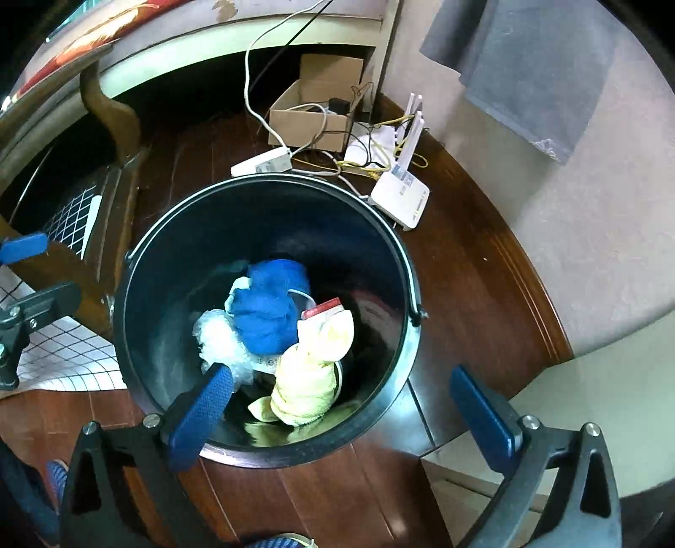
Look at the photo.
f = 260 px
[INFO] the spot at pixel column 517, row 455 range from camera: 5 centimetres.
[INFO] closer to camera (the spot at pixel column 391, row 131 vs the spot at pixel column 186, row 416): The spot at pixel column 186, row 416.
[INFO] closer: the spot at pixel column 168, row 417 or the spot at pixel column 549, row 232: The spot at pixel column 168, row 417.
